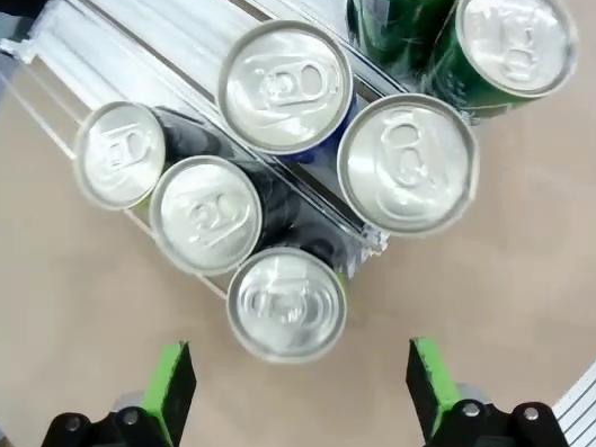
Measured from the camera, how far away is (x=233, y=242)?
17.3cm

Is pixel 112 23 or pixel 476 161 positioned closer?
pixel 476 161

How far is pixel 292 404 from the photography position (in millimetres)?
314

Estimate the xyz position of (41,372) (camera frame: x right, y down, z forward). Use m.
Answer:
(-0.281, 0.163, 0.360)

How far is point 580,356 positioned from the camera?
269mm

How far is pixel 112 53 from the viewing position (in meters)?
0.30

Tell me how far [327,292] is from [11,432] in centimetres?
51.3

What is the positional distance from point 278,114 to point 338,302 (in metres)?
0.08

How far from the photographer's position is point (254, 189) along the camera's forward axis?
0.550ft

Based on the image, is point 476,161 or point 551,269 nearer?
point 476,161

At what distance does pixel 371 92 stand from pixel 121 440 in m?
0.25

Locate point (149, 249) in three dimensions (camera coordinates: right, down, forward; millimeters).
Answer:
(-122, 21, 316)

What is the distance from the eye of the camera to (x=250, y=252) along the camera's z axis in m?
0.17

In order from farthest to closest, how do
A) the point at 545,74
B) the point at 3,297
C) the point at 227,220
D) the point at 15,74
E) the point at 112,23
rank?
1. the point at 3,297
2. the point at 15,74
3. the point at 112,23
4. the point at 227,220
5. the point at 545,74

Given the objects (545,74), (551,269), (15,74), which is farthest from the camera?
(15,74)

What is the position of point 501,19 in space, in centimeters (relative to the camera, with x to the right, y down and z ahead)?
(7.7, -7.7, 12.6)

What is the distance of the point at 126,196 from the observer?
0.18 m

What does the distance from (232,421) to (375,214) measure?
0.27 m

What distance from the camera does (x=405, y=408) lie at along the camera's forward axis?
299 millimetres

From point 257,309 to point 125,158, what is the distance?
9.3 centimetres

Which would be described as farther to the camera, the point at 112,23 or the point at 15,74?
the point at 15,74

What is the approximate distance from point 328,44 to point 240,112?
0.04m

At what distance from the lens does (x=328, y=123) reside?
0.14 meters
